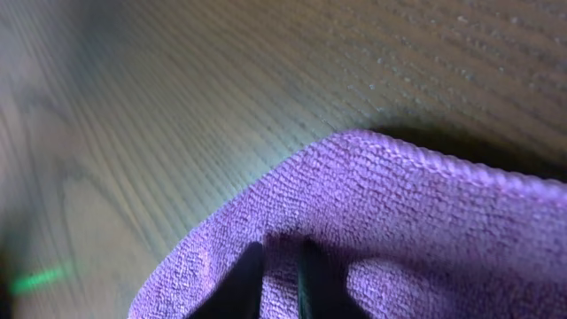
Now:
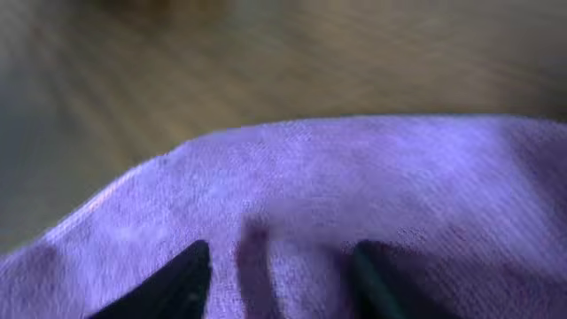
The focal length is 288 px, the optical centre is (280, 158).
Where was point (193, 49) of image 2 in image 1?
out of view
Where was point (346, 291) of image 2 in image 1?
moved
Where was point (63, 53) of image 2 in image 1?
out of view
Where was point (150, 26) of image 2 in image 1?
out of view
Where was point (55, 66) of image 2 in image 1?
out of view
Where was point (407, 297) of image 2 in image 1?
on the gripper
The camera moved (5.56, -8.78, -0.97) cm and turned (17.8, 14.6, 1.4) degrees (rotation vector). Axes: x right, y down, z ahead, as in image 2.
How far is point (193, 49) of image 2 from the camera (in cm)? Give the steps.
In image 1: out of view, so can't triangulate
Depth ≈ 14.9 cm
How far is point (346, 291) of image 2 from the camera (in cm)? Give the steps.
In image 1: it moved, so can't triangulate
Depth ≈ 9.0 cm
